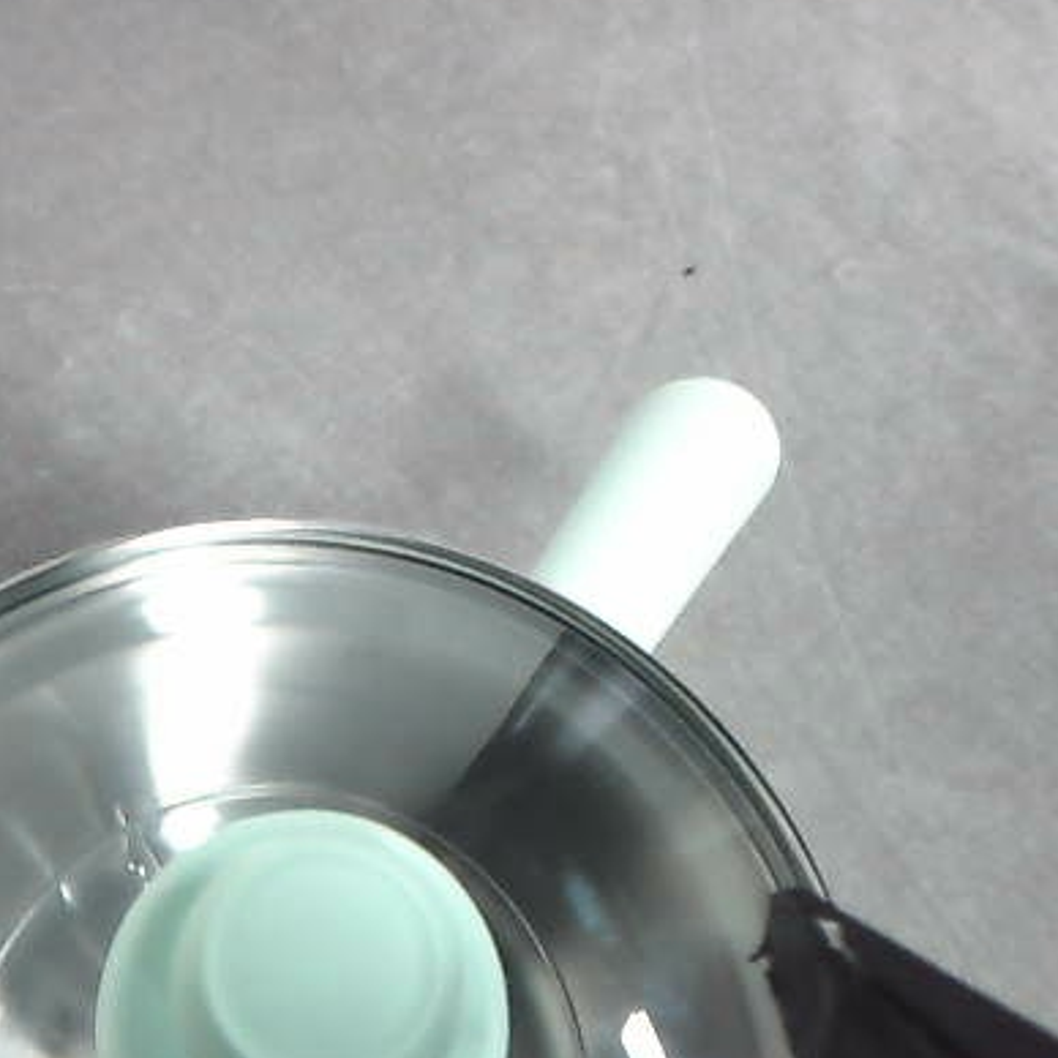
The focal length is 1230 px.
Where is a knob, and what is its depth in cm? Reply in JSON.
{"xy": [304, 1018], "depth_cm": 12.7}
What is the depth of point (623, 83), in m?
0.474
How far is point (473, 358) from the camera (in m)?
0.407
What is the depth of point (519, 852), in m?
0.214
